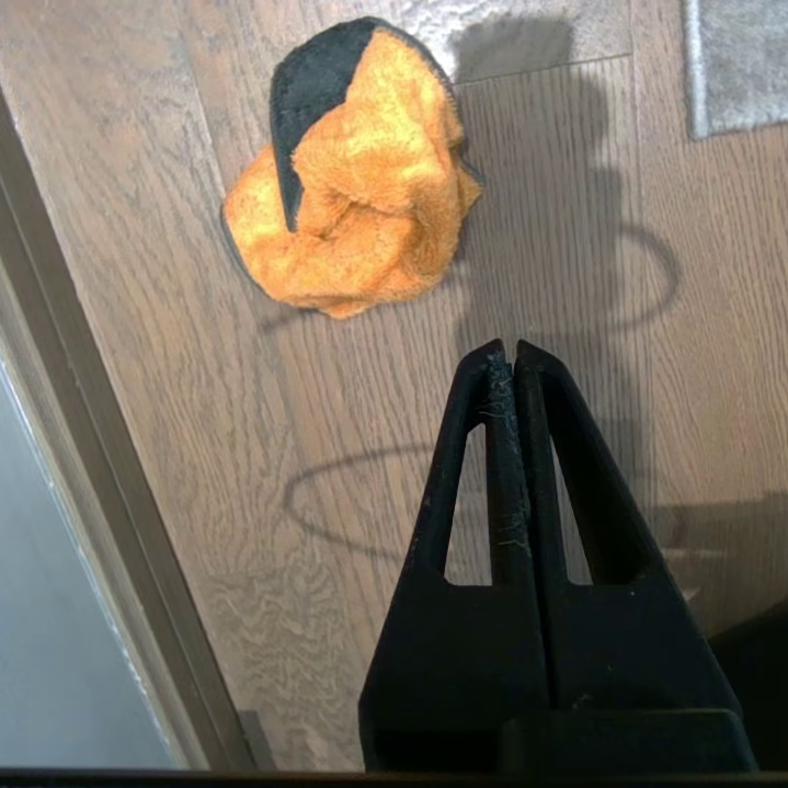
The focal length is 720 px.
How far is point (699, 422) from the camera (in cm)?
50.6
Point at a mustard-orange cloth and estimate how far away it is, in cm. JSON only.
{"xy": [391, 189], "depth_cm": 38.3}
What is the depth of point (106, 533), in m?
0.481
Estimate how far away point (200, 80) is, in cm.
41.9
